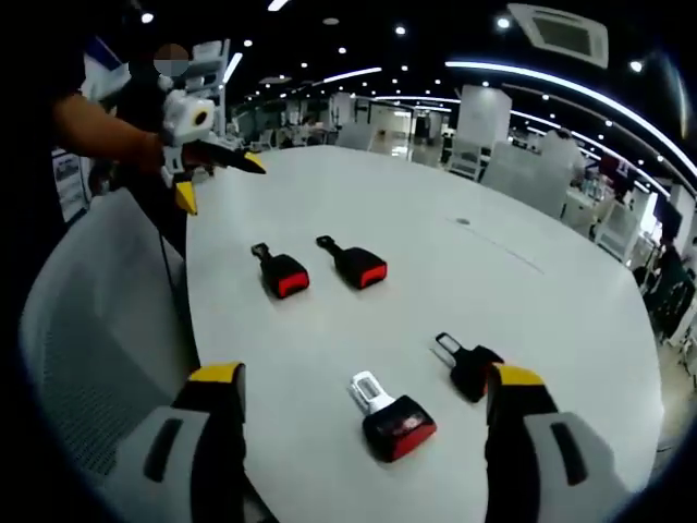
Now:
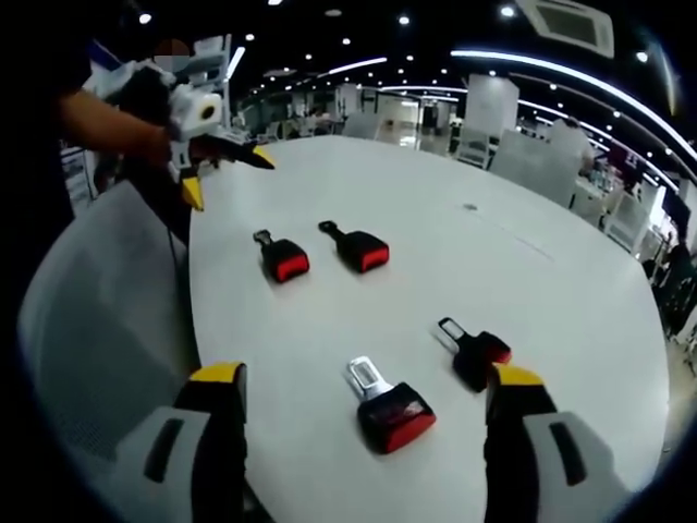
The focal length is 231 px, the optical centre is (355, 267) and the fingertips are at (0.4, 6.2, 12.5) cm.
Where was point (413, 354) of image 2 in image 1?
[412, 368]
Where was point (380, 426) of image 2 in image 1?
[385, 437]
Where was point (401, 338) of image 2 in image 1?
[400, 353]
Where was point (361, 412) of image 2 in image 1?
[365, 425]
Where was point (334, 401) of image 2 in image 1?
[339, 415]
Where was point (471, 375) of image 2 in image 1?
[467, 387]
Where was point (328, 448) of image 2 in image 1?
[333, 459]
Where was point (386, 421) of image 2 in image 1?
[390, 432]
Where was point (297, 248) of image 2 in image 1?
[297, 264]
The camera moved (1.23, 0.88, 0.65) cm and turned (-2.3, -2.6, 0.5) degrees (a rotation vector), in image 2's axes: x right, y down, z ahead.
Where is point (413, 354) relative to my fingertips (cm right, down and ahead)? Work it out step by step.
In image 1: (412, 368)
Lens distortion: too large to triangulate
Depth ≈ 21.3 cm
Right of the camera ≈ 5.8 cm
Down from the camera ≈ 8.7 cm
From the fingertips = (right, down, depth) − fingertips = (5.8, 8.7, 21.3) − (0.4, 6.2, 12.5) = (5.4, 2.5, 8.8) cm
Between the fingers? no
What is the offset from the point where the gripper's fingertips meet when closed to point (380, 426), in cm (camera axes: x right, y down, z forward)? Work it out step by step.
In image 1: (385, 437)
Lens distortion: too large to triangulate
Depth ≈ 13.4 cm
Right of the camera ≈ 1.8 cm
Down from the camera ≈ 11.3 cm
From the fingertips = (right, down, depth) − fingertips = (1.8, 11.3, 13.4) − (0.4, 6.2, 12.5) = (1.4, 5.1, 0.9) cm
Between the fingers? no
